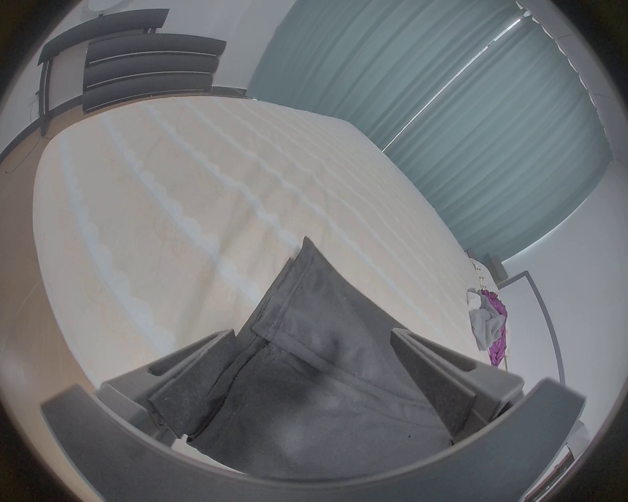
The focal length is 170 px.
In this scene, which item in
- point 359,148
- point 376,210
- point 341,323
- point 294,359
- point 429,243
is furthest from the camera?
point 359,148

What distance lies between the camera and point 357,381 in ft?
0.47

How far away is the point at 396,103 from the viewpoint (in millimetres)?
1011

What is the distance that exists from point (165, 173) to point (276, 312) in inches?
7.60

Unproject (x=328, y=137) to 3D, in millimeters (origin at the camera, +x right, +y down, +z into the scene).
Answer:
(51, -386, 506)

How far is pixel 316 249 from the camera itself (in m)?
0.21

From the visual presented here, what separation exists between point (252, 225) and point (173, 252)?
81mm

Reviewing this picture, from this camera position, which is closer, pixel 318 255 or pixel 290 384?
pixel 290 384

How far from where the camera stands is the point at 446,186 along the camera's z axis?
1182 mm

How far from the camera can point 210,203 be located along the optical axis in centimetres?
15.7

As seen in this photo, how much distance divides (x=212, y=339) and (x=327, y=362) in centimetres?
10.9

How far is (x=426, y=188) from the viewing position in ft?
4.21

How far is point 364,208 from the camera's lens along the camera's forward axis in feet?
1.12

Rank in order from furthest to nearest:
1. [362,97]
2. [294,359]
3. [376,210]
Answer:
[362,97]
[376,210]
[294,359]

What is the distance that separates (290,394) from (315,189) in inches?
10.99

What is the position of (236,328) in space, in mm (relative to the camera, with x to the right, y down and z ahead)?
(-60, 60, 119)

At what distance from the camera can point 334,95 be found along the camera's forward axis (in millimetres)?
1180

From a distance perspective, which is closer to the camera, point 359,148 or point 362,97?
point 359,148

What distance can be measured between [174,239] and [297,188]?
0.18m

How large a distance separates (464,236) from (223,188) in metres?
1.94

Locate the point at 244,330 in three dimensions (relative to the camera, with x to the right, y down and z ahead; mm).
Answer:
(-54, 62, 121)

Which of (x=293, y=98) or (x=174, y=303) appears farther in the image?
(x=293, y=98)

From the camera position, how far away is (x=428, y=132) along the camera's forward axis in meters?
1.03
